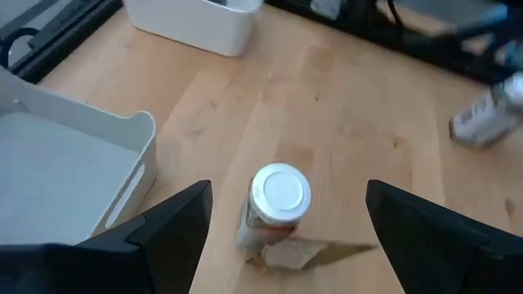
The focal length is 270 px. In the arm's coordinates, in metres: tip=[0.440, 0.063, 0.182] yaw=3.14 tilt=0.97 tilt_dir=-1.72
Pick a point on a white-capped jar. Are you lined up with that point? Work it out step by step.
White-capped jar: pixel (276, 202)
Spot straight below the gripper: (237, 272)
Offset right in the image ≈ 0.014 m
Offset up in the image ≈ 0.028 m
Image right, in the arm's axes = (cos(yaw), sin(yaw)) = (cos(3.14), sin(3.14)) = (-1.000, 0.002)
Image up, in the arm's axes = (-sin(yaw), cos(yaw)) = (-0.002, -1.000)
Move = offset right × image right + offset up × image up = 0.014 × (-1.000, 0.002) + 0.028 × (-0.002, -1.000) = (-0.014, -0.028) m
New position = tip + move = (0.440, 0.063) + (-0.014, -0.028) = (0.426, 0.035) m
Distance to move = √((-0.014)² + (-0.028)²) = 0.031 m
Lined up (within 0.02 m)? 0.031 ≥ 0.02, so no
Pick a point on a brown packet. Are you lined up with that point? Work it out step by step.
Brown packet: pixel (298, 253)
Spot straight below the gripper: (237, 272)
Offset right in the image ≈ 0.036 m
Offset up in the image ≈ 0.000 m
Image right, in the arm's axes = (cos(yaw), sin(yaw)) = (cos(3.14), sin(3.14)) = (-1.000, 0.002)
Image up, in the arm's axes = (-sin(yaw), cos(yaw)) = (-0.002, -1.000)
Move = offset right × image right + offset up × image up = 0.036 × (-1.000, 0.002) + 0.000 × (-0.002, -1.000) = (-0.036, 0.000) m
New position = tip + move = (0.440, 0.063) + (-0.036, 0.000) = (0.404, 0.063) m
Distance to move = √((-0.036)² + 0.000²) = 0.036 m
Lined up (within 0.02 m)? 0.036 ≥ 0.02, so no
